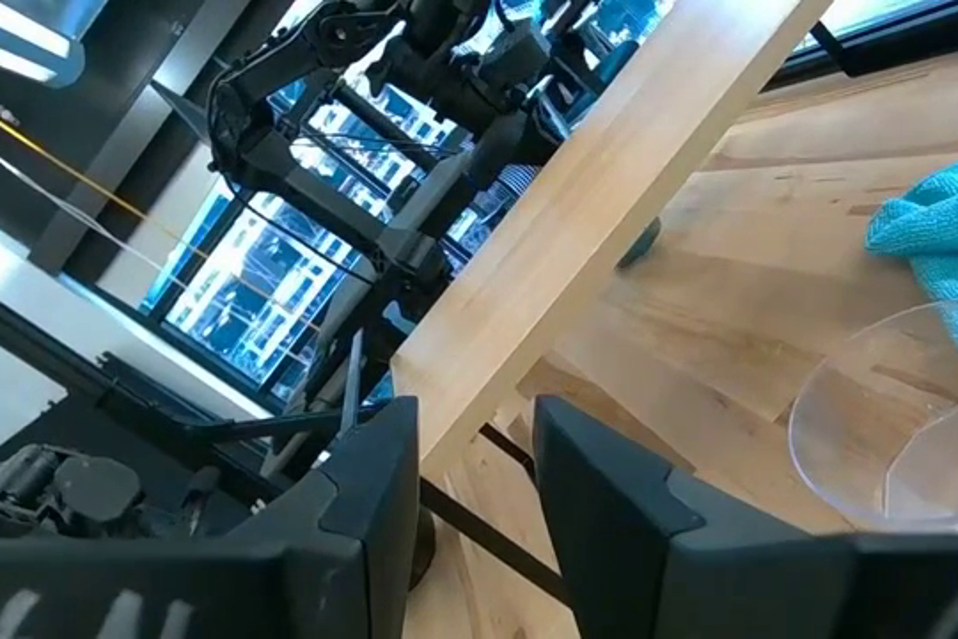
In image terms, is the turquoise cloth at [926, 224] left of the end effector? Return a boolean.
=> False
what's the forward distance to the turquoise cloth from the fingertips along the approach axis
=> About 170 millimeters
